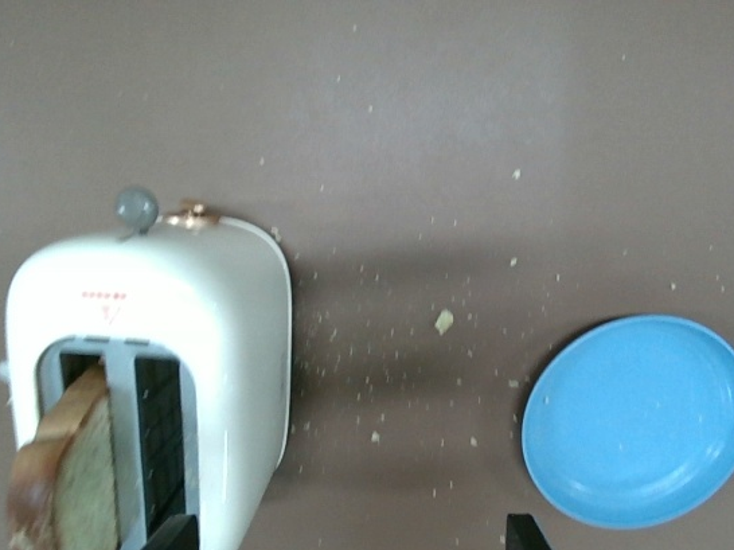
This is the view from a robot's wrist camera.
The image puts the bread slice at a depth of 9.9 in.
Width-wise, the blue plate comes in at 7.8 in.
